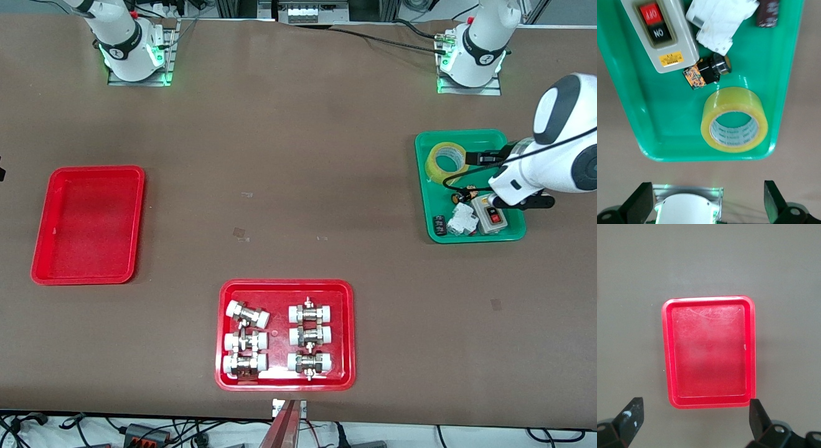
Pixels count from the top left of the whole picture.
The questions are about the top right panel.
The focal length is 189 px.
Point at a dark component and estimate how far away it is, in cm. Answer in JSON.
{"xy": [768, 11], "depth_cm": 22.8}
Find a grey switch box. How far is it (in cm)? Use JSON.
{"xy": [659, 31], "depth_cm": 21.7}
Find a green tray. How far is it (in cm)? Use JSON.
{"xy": [676, 116], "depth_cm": 35.8}
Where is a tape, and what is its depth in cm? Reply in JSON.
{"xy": [734, 119], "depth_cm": 36.5}
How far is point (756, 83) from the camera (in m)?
0.31
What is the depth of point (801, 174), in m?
0.47
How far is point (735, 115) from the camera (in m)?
0.36
